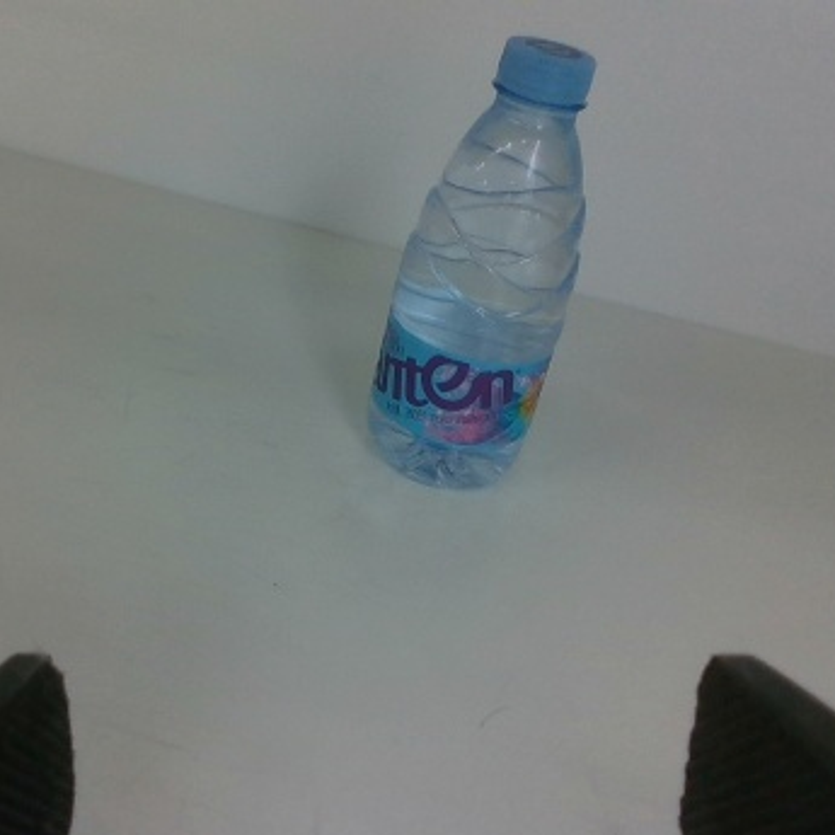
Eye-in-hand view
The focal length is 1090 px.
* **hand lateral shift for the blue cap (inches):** right: 2.5
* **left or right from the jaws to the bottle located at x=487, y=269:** right
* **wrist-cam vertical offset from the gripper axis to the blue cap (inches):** up: 2.3
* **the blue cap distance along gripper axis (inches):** 10.7
